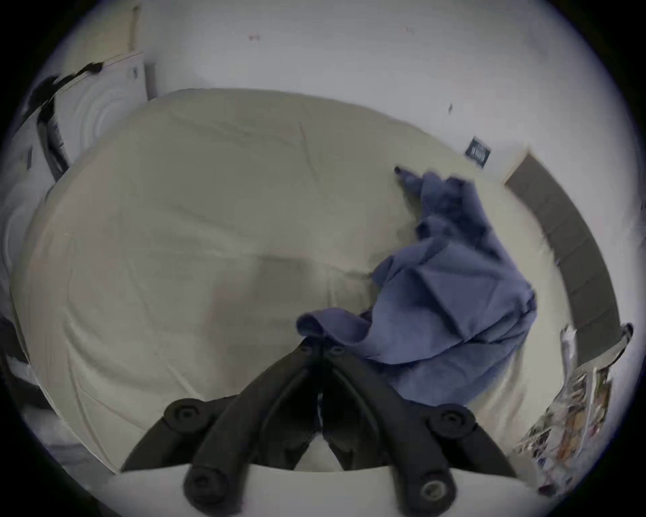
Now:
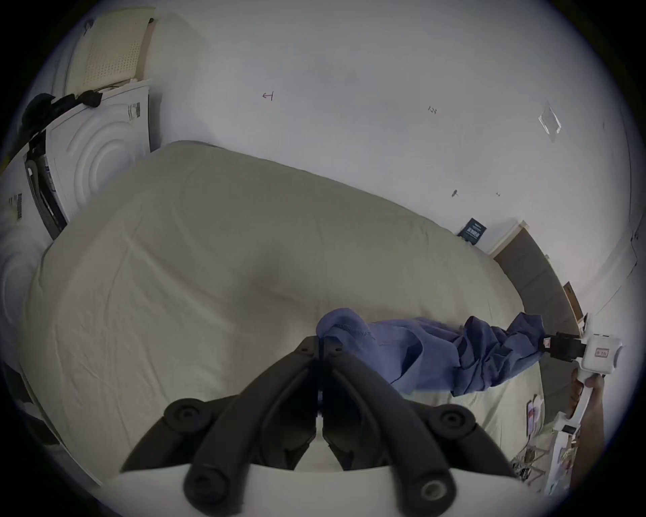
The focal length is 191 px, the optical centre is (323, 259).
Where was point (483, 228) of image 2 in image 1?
[488, 151]
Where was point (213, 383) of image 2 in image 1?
[172, 190]
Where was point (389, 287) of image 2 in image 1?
[383, 147]
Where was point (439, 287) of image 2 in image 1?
[443, 167]
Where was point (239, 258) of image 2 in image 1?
[226, 121]
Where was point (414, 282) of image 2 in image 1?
[412, 153]
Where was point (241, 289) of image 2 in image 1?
[225, 133]
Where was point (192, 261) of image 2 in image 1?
[183, 129]
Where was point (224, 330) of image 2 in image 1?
[200, 154]
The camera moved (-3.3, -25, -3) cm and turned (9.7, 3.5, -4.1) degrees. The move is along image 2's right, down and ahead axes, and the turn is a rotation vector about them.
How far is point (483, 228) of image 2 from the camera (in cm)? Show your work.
Same point in image 1: (488, 151)
Lens distortion: too large to triangulate
Depth ≈ 90.0 cm
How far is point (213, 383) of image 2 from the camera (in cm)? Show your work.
Same point in image 1: (172, 190)
Lens distortion: too large to triangulate
Depth ≈ 21.0 cm
